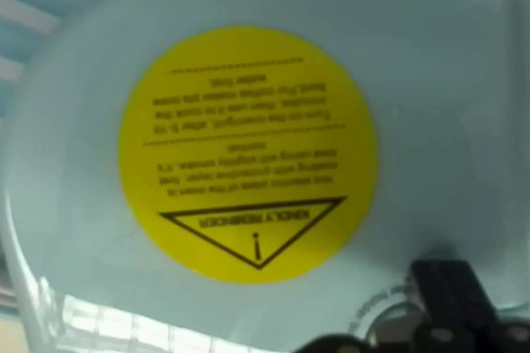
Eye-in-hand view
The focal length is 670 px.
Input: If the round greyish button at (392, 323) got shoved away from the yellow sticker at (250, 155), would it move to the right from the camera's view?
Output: yes
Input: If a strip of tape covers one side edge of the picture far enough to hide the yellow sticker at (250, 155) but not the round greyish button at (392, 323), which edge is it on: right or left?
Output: left
